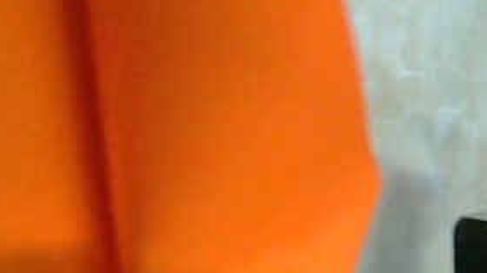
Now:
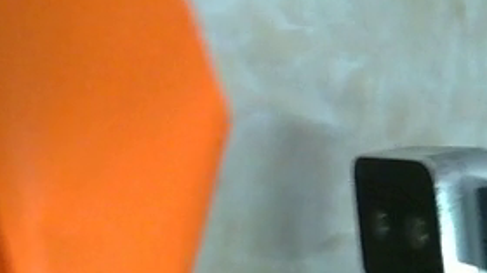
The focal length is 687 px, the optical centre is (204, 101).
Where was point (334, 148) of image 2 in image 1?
[430, 205]
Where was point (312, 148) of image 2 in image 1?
[412, 206]
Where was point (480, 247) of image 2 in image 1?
out of view
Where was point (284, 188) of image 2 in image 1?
[385, 253]
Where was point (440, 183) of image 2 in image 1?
out of view
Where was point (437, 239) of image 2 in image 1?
out of view
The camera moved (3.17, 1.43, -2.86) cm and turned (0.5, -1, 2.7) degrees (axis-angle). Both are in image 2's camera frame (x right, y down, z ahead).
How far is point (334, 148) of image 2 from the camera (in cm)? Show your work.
Match in image 1: (430, 205)
Lens distortion: small
With the camera's turn undone = (430, 205) rotated by (-0.5, 1, -2.7) degrees = (449, 201)
Disparity in x = 449 − 334 = 115 px
Pixels from centre = 449 − 204 = 245 px
Depth = (focal length × move right − pixels from centre × move ahead) ÷ disparity = (687 × 3.17 − 245 × (-2.86)) ÷ 115 = (2177.79 − (-700.7)) ÷ 115 = 2878.49 ÷ 115 = 25.0 cm
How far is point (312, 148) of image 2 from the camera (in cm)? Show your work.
Match in image 1: (412, 206)
Lens distortion: small
With the camera's turn undone = (412, 206) rotated by (-0.5, 1, -2.7) degrees = (430, 202)
Disparity in x = 430 − 312 = 118 px
Pixels from centre = 430 − 204 = 226 px
Depth = (focal length × move right − pixels from centre × move ahead) ÷ disparity = (687 × 3.17 − 226 × (-2.86)) ÷ 118 = (2177.79 − (-646.36)) ÷ 118 = 2824.15 ÷ 118 = 23.9 cm
